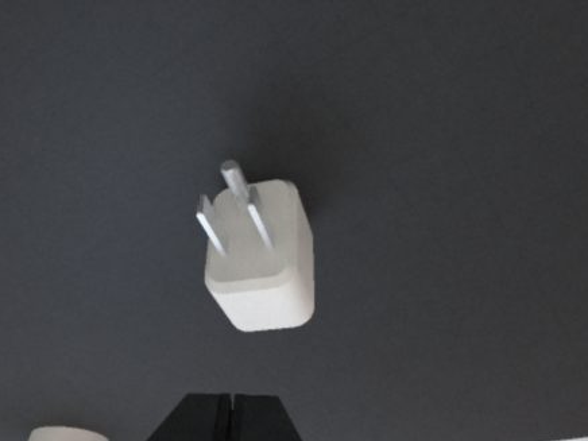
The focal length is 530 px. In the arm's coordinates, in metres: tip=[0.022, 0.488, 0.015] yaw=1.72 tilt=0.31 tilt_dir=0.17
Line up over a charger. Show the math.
Charger: at (252, 263)
Going straight down, the gripper lands at: (246, 207)
Error right in the picture ≈ 0.002 m
Error up in the picture ≈ -0.004 m
Picture right, in the arm's axes = (cos(yaw), sin(yaw)) = (cos(1.72), sin(1.72)) = (-0.149, 0.989)
Picture up, in the arm's axes = (-sin(yaw), cos(yaw)) = (-0.989, -0.149)
Move = error right × picture right + error up × picture up = 0.002 × (-0.149, 0.989) + (-0.004) × (-0.989, -0.149) = (0.004, 0.003) m
Target = tip + move = (0.022, 0.488) + (0.004, 0.003) = (0.026, 0.491) m
Length of the move = √(0.004² + 0.003²) = 0.005 m
Lined up to begin with (within 0.02 m)? 0.005 < 0.02, so yes
